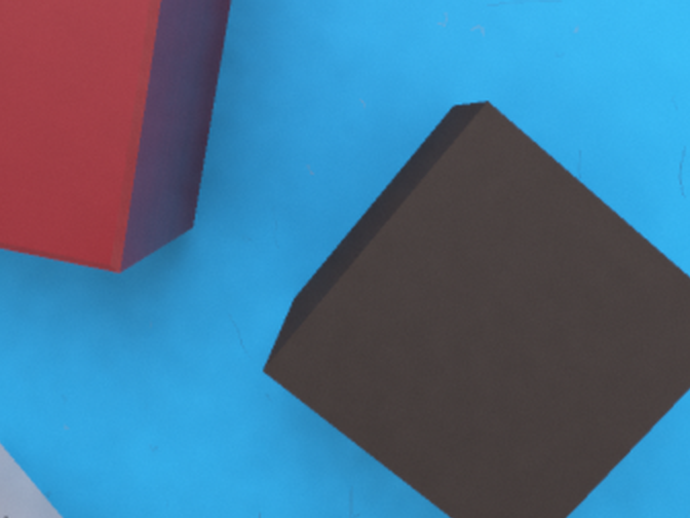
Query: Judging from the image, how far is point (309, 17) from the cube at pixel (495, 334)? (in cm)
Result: About 9 cm
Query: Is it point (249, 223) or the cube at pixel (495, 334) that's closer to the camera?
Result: The cube at pixel (495, 334)
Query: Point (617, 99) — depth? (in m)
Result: About 0.18 m
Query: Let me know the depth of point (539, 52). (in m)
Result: About 0.18 m
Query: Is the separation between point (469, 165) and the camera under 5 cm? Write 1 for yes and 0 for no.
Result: 0
